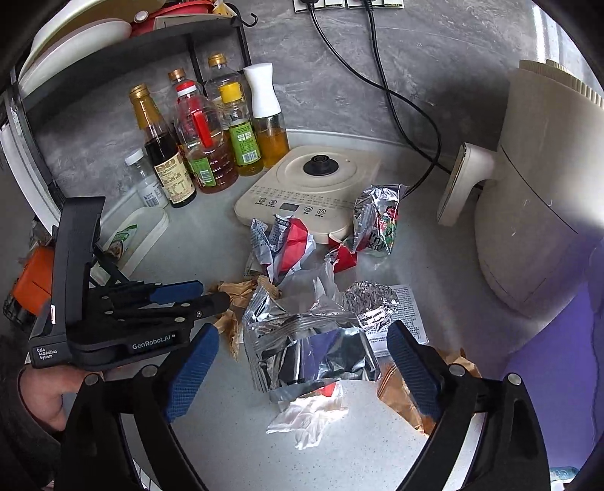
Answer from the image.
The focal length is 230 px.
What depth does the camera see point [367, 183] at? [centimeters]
31.4
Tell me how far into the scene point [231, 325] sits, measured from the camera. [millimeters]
214
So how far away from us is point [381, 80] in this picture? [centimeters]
27.2
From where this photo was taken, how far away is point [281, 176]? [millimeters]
352
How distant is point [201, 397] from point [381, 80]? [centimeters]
48.5
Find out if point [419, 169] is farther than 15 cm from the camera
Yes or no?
Yes
